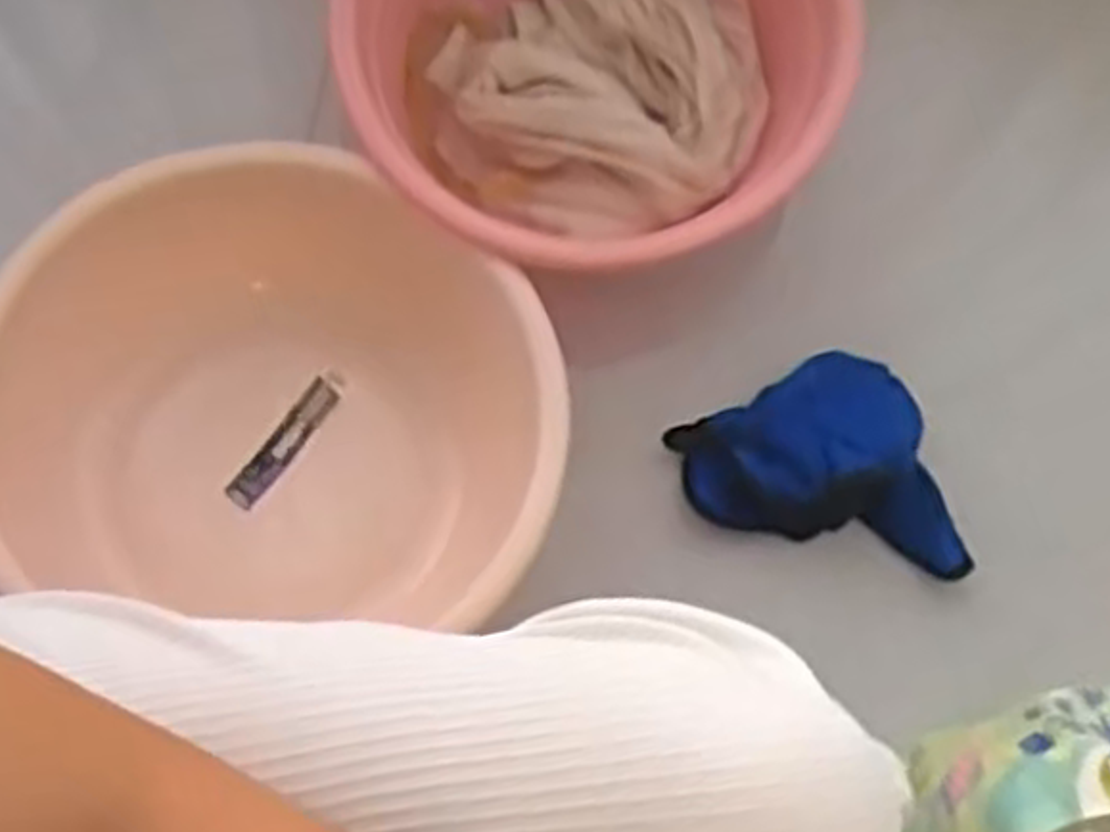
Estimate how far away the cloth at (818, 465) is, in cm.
80.7
